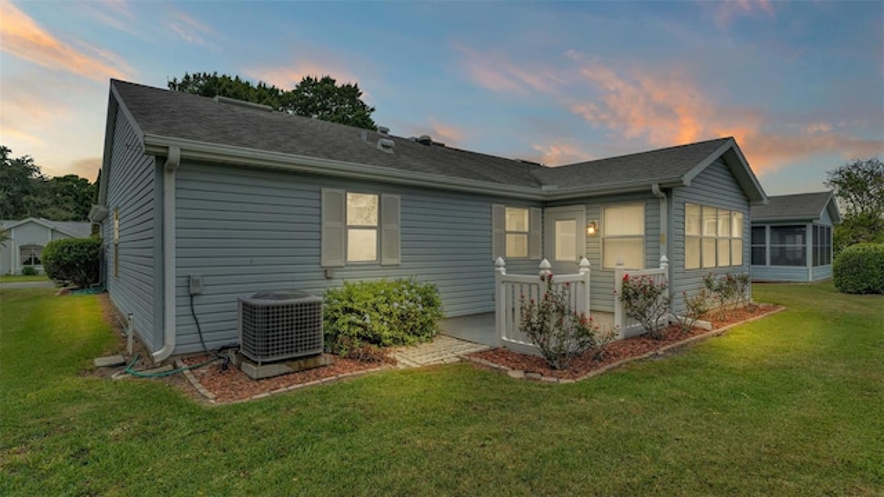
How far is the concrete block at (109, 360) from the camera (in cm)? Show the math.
Opposite edges: (93, 363), (125, 359)
Physical size ≈ 40.3 cm
Apparent size = √((125 - 93)² + (363 - 359)²) = 32 px
Focal length ≈ 410 px
Depth = focal length · physical size / apparent size = 410 · 40.3 / 32 = 516.3 cm
